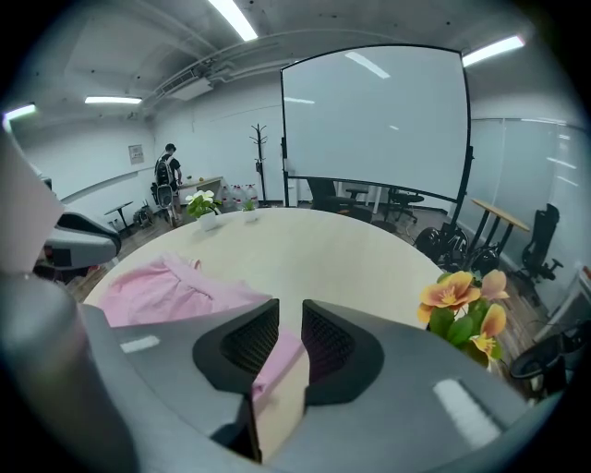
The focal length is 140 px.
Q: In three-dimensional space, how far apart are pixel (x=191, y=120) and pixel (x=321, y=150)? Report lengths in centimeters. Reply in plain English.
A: I'd say 396.7 cm.
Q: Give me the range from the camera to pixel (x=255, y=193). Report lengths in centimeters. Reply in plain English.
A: Somewhere near 299.1 cm.
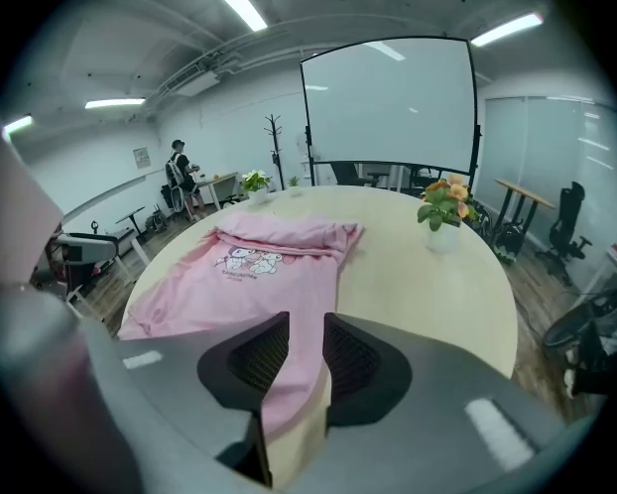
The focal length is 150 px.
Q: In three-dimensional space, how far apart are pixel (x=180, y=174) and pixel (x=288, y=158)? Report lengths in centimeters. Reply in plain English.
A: I'd say 209.9 cm.
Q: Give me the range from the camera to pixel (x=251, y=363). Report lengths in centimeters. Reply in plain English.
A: Somewhere near 6.9 cm.
